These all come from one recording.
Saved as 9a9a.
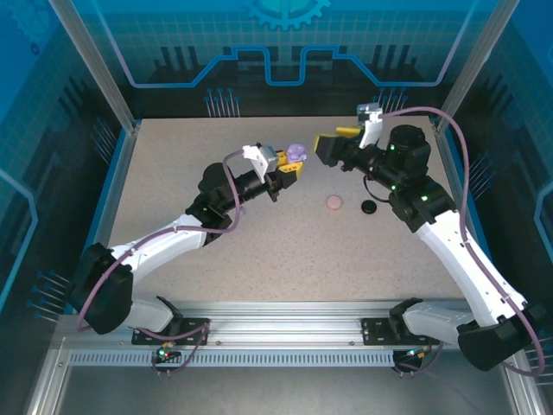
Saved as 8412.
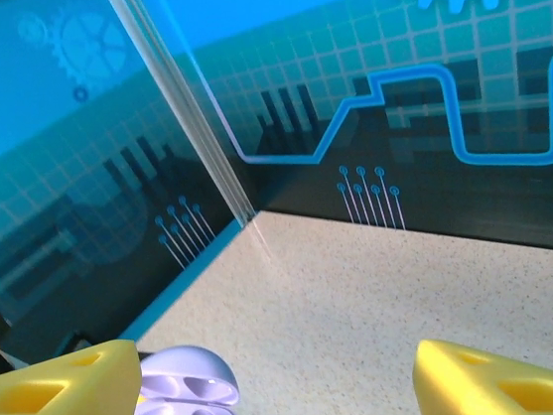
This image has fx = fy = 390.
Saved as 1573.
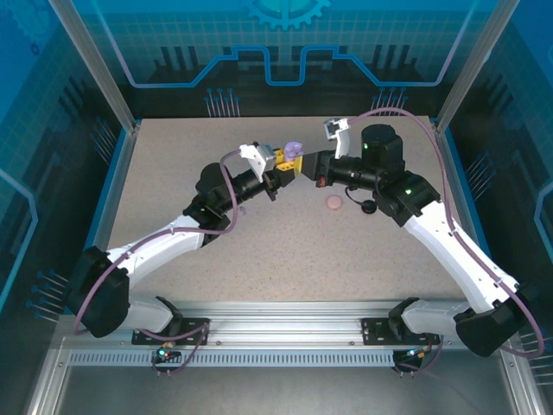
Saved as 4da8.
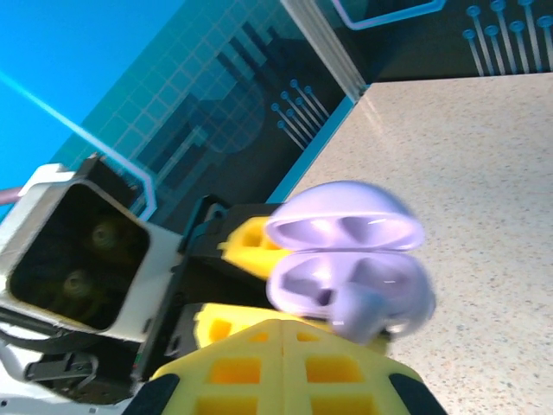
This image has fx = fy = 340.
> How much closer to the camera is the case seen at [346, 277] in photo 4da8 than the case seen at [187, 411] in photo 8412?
1.9 inches
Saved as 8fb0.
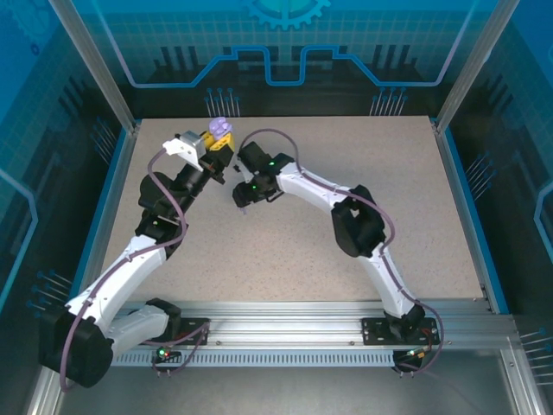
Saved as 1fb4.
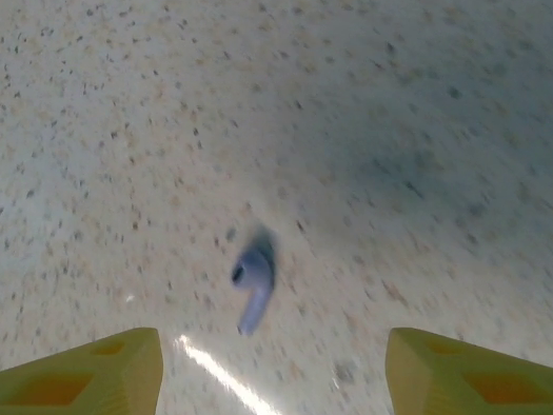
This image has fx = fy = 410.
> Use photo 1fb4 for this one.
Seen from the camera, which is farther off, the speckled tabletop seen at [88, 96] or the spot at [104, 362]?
the speckled tabletop seen at [88, 96]
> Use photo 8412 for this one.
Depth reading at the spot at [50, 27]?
approximately 26.5 inches
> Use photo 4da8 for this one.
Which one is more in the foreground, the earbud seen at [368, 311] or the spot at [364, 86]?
the earbud seen at [368, 311]
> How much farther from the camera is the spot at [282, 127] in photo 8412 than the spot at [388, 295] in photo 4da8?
25.8 inches
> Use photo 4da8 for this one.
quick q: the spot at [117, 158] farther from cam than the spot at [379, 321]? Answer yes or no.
yes
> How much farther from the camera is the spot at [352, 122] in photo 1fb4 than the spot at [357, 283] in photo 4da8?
1.9 inches
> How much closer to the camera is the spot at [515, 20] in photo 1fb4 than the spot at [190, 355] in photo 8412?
0.8 inches
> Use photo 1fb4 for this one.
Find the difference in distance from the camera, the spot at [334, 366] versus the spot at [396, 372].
approximately 2.4 inches
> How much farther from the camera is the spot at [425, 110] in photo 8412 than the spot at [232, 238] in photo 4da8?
16.1 inches
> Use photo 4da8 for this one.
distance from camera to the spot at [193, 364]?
approximately 2.6 inches
